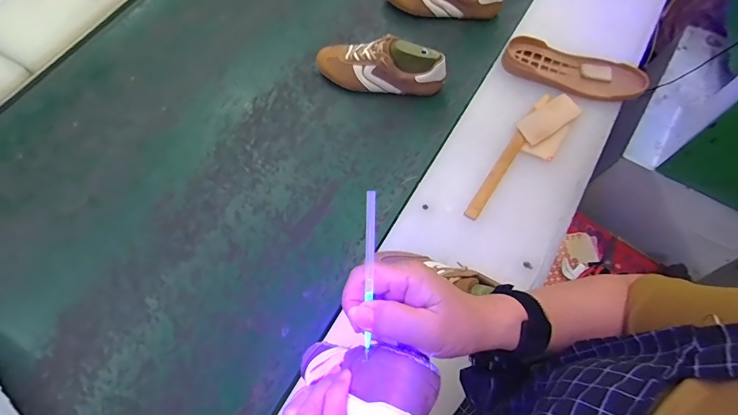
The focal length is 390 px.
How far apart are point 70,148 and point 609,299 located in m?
0.96

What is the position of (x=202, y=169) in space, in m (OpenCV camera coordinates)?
(-0.326, -0.074, 0.761)

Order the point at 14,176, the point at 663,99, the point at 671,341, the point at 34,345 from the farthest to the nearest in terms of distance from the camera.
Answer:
the point at 663,99 > the point at 14,176 > the point at 34,345 > the point at 671,341

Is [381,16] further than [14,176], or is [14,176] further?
[381,16]

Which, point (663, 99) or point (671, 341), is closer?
point (671, 341)

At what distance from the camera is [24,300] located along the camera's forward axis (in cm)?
66.3

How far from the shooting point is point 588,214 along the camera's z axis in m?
0.98

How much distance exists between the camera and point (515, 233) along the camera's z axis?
0.63m

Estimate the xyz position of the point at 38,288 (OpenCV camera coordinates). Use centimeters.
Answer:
(-57.0, 14.0, 67.0)

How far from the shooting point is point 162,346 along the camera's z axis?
627 millimetres

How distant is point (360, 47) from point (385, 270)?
0.65 metres

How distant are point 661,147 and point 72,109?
1.25 meters

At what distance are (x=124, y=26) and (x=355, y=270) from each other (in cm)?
97.4

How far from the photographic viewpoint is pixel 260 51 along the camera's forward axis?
0.90m

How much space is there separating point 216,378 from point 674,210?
0.95m

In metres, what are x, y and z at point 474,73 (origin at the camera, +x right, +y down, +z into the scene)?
(0.227, -0.289, 0.842)

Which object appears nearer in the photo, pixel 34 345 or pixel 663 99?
pixel 34 345

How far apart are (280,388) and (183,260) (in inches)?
11.19

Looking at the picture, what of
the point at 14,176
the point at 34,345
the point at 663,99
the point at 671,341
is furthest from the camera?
the point at 663,99

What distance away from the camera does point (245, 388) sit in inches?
23.21

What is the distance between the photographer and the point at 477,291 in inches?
19.53

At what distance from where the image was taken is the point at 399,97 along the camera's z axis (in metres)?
0.84

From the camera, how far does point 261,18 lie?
944 mm
